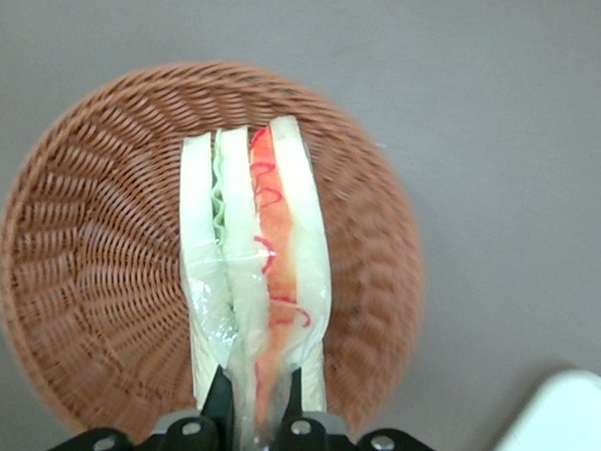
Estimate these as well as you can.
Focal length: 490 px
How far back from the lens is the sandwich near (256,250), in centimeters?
About 14.7 centimeters
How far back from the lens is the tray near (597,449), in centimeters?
About 38.5 centimeters
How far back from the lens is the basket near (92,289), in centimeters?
About 37.7 centimeters
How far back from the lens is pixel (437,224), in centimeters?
About 37.8 centimeters
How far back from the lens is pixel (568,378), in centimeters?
About 38.0 centimeters
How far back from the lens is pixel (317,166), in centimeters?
About 35.5 centimeters
